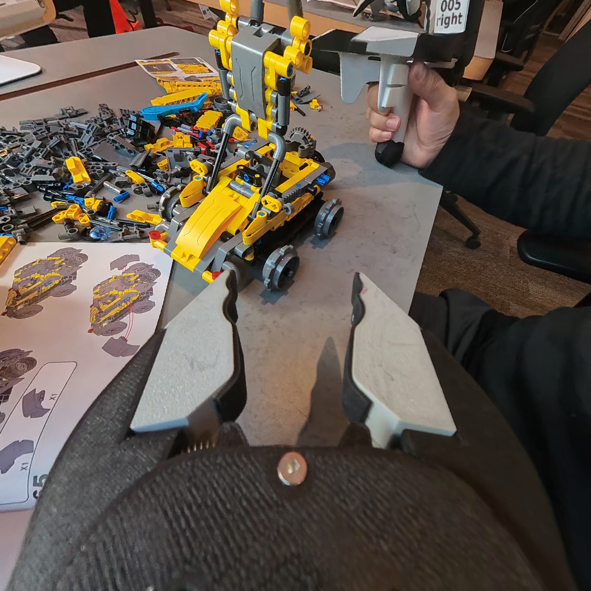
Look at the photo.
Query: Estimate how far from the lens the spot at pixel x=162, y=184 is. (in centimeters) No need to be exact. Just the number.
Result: 26
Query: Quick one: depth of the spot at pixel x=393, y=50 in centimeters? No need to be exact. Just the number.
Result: 22
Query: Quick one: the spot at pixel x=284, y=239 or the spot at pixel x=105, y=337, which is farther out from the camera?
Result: spot at pixel x=284, y=239
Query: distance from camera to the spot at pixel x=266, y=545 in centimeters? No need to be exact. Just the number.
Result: 4
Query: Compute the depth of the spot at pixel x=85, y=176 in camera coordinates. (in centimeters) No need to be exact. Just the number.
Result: 25
